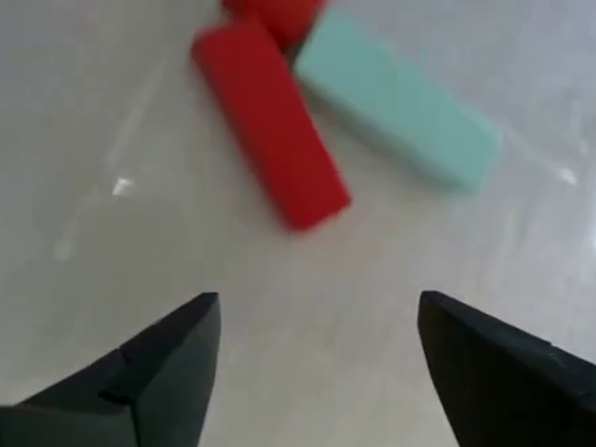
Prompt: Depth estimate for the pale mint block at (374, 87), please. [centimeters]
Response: Looks like 16 cm.

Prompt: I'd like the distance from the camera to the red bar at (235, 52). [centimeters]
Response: 14 cm from the camera.

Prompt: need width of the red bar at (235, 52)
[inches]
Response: I'd say 1 in.

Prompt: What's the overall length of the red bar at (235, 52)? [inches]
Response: It's 3 in long.

